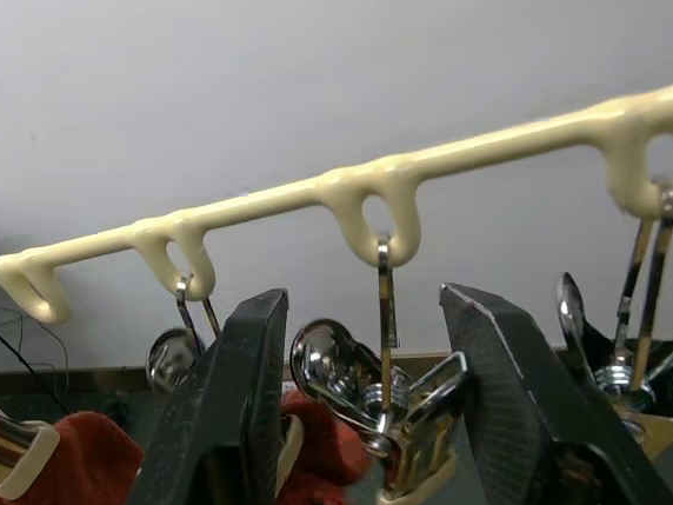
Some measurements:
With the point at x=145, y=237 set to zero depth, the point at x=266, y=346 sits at -3.2 centimetres.
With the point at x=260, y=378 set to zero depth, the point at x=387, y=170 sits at 2.1 centimetres.
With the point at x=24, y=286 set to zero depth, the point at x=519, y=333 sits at -4.5 centimetres.
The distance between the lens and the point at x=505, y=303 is 8.6 centimetres.
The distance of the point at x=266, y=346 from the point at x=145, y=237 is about 5.0 centimetres.
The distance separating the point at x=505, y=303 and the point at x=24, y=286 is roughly 12.1 centimetres.
